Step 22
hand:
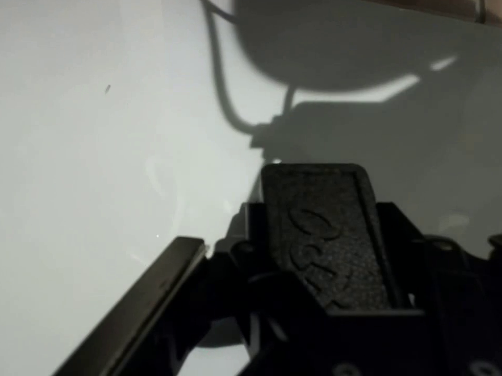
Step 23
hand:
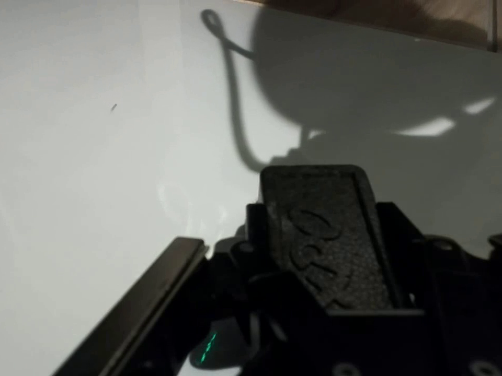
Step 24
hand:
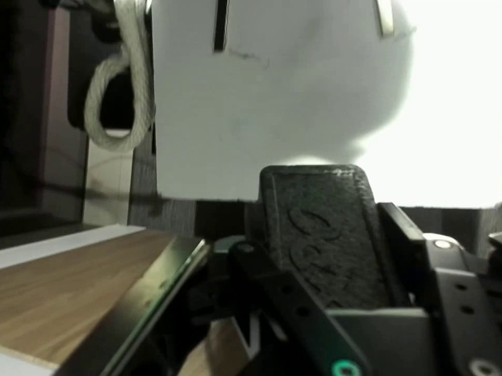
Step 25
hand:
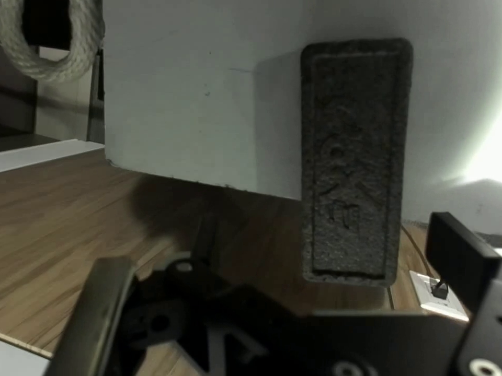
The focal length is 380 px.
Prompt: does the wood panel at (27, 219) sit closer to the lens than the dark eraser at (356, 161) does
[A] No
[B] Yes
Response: A

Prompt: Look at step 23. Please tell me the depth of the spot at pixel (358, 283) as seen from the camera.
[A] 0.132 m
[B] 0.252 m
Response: A

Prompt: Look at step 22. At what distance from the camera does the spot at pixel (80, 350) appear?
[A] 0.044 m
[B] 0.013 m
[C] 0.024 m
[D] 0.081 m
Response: D

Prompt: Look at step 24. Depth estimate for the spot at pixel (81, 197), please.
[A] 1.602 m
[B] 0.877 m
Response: A

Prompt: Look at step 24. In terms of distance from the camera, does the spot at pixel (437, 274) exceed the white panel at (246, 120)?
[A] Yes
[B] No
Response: B

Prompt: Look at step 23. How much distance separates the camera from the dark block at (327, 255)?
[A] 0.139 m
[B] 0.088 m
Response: A

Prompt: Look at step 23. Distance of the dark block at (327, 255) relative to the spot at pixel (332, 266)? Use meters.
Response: 0.005 m.

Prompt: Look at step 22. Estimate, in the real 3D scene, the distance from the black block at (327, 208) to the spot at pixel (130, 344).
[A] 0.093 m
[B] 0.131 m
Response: A

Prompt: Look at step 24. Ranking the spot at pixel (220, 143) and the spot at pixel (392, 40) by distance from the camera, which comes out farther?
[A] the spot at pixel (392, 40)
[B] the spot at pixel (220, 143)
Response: B

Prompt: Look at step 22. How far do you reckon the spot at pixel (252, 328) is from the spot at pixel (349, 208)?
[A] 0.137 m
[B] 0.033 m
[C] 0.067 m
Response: C

